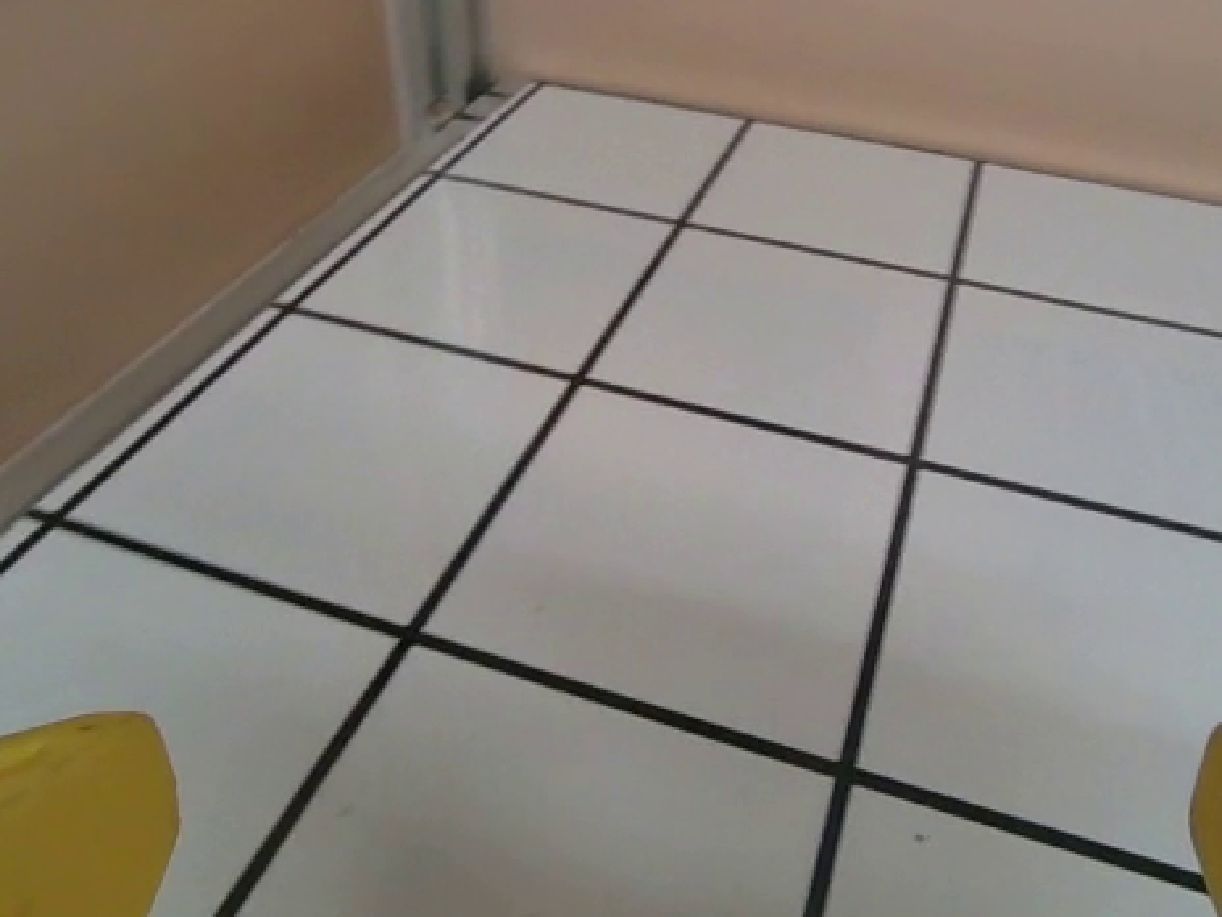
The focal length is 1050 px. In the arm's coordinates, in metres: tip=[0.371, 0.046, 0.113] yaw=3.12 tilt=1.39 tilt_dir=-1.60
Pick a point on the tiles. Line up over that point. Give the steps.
Tiles: pixel (701, 567)
Spot straight below the gripper: below the picture
Error right in the picture ≈ 0.011 m
Error up in the picture ≈ 0.125 m
Picture right, in the arm's axes = (cos(yaw), sin(yaw)) = (cos(3.12), sin(3.12)) = (-1.000, 0.022)
Picture up, in the arm's axes = (-sin(yaw), cos(yaw)) = (-0.022, -1.000)
Move = error right · picture right + error up · picture up = 0.011 · (-1.000, 0.022) + 0.125 · (-0.022, -1.000) = (-0.014, -0.125) m
New position = tip + move = (0.371, 0.046) + (-0.014, -0.125) = (0.357, -0.079) m
Length of the move = √((-0.014)² + (-0.125)²) = 0.126 m
Lined up to begin with (within 0.02 m)? 0.126 ≥ 0.02, so no
